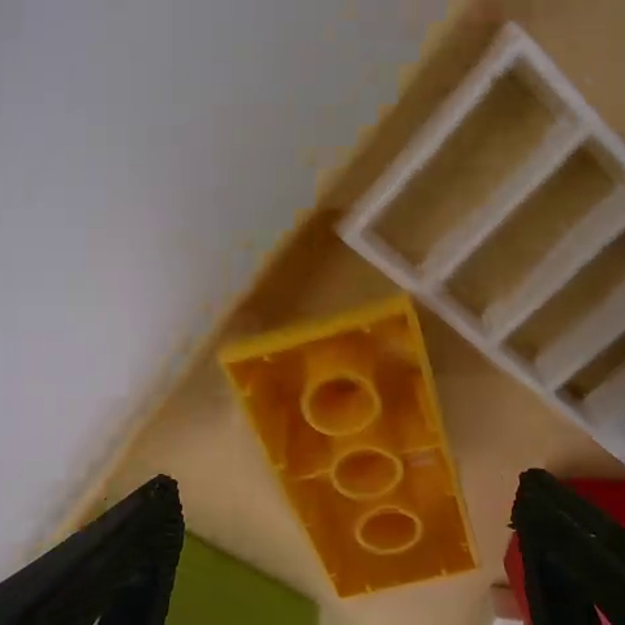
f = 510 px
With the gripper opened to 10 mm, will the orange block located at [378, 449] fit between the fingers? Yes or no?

No.

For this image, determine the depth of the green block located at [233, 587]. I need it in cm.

13.5 cm.

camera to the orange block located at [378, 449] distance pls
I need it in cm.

9.5 cm.

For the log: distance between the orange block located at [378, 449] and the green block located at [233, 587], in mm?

72 mm.

